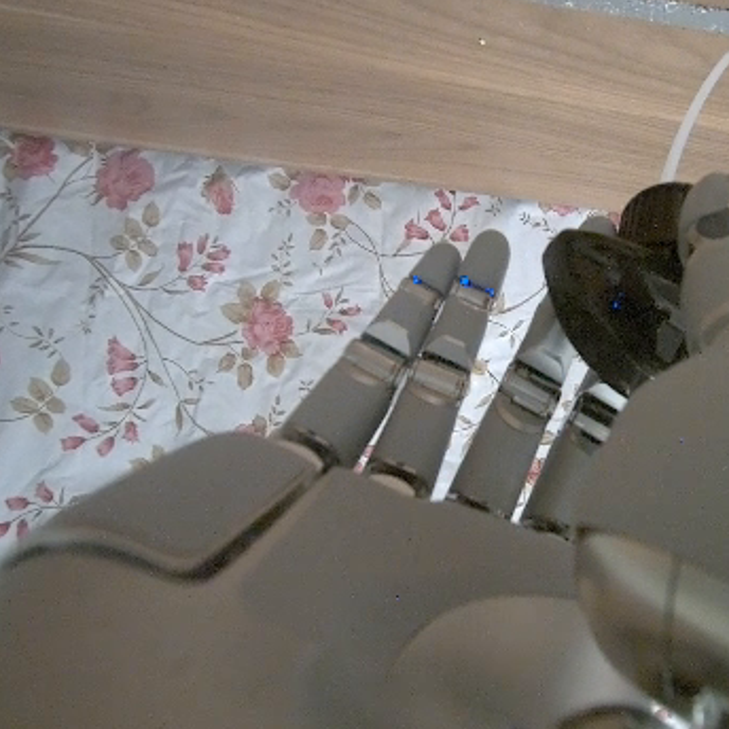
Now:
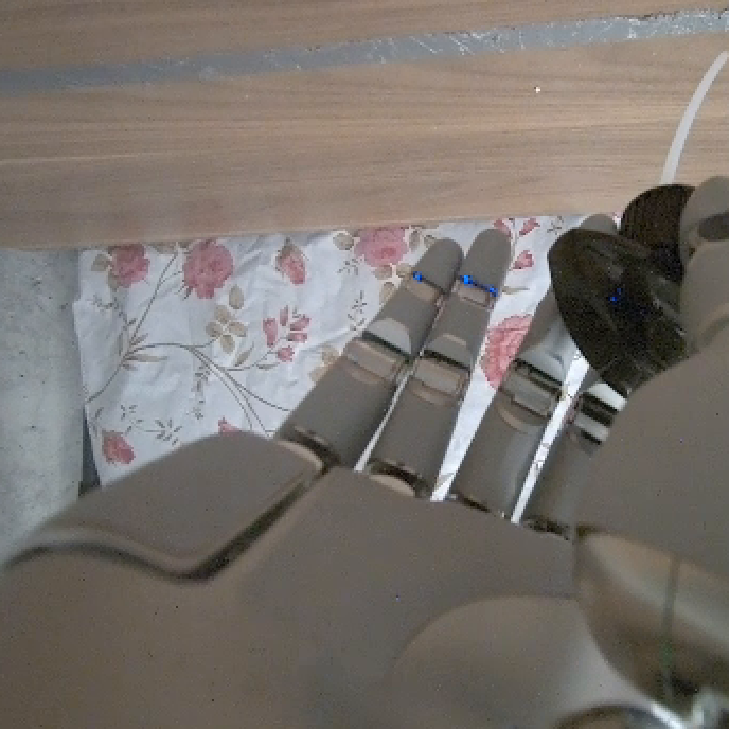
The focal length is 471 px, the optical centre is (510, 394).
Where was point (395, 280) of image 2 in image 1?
[328, 230]
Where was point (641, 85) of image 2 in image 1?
[576, 62]
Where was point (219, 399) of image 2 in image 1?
[113, 316]
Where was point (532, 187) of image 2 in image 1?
[472, 157]
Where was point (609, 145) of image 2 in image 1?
[547, 124]
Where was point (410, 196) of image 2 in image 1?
[352, 139]
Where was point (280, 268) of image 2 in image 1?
[207, 194]
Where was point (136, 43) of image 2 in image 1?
out of view
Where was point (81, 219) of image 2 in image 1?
out of view
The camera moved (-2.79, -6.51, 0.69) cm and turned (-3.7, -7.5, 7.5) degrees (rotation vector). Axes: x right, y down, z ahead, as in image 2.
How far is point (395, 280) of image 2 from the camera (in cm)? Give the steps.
Match in image 1: (328, 230)
Lens distortion: small, but non-square pixels can throw off triangulation
Estimated depth ≈ 55.3 cm
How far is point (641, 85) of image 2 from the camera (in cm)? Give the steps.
Match in image 1: (576, 62)
Lens distortion: small, but non-square pixels can throw off triangulation
Estimated depth ≈ 32.7 cm
